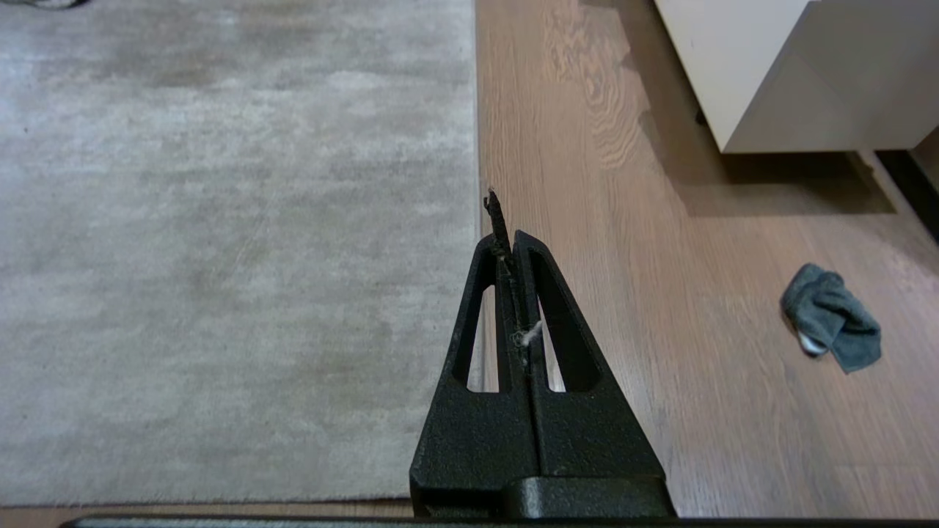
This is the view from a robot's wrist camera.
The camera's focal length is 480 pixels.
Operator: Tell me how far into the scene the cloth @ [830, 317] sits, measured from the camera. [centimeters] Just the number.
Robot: 79.9
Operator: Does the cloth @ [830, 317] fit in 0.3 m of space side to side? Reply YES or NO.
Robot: YES.
